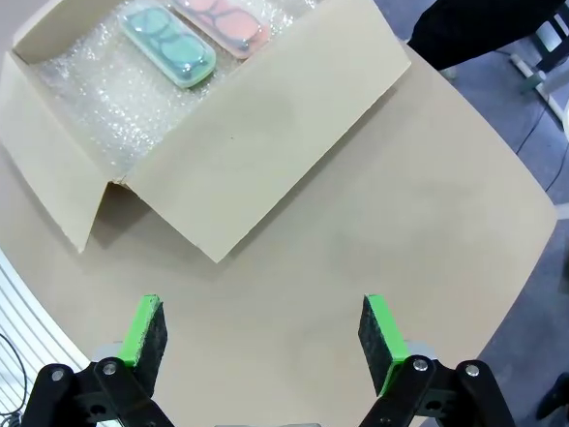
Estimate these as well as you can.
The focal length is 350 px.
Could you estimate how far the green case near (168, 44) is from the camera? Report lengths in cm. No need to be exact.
Depth: 38cm.
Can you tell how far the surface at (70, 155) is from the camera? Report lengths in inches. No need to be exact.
It's 12in away.
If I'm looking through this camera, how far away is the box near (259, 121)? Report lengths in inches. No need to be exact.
It's about 13in away.
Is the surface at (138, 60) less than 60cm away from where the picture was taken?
Yes.
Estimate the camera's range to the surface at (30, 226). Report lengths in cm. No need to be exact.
The surface at (30, 226) sits about 38cm away.
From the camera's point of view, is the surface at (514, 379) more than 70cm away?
Yes.
